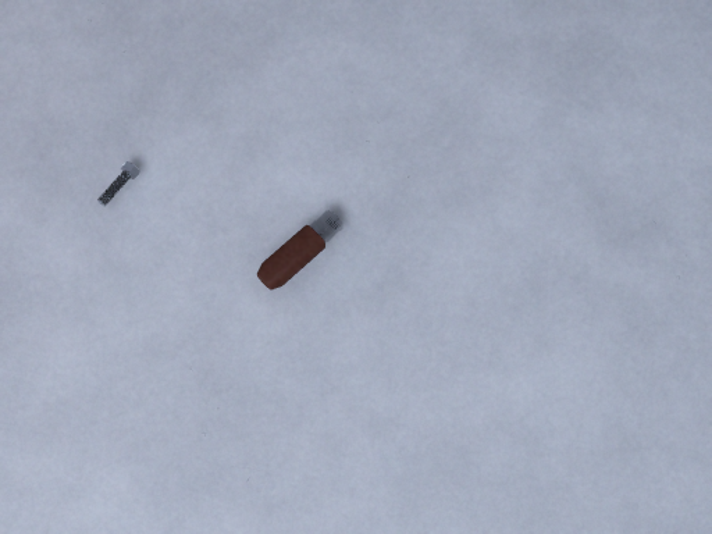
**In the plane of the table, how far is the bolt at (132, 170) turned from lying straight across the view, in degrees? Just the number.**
56

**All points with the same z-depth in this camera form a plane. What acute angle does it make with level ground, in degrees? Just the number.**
22

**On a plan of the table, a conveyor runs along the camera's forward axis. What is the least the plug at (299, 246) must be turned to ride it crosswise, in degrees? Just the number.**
45

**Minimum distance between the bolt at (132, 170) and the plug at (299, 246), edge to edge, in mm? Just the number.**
90

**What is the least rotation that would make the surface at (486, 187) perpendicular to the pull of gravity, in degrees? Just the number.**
0

